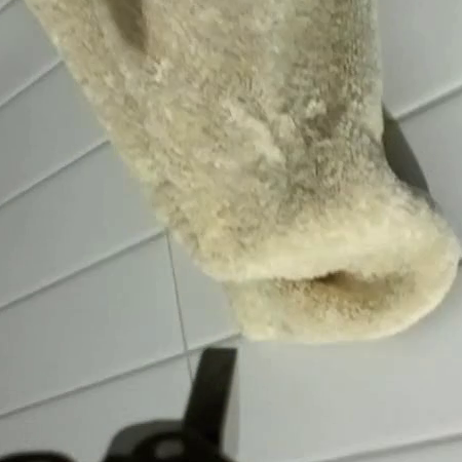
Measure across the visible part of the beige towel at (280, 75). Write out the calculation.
Physical size ≈ 12.1 cm
Endpoints: (130, 169), (375, 16)
Size in the image = √((375 − 130)² + (169 − 16)²) = 289 px
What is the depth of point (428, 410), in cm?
33.1
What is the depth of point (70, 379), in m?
0.470
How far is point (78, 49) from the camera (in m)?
0.308
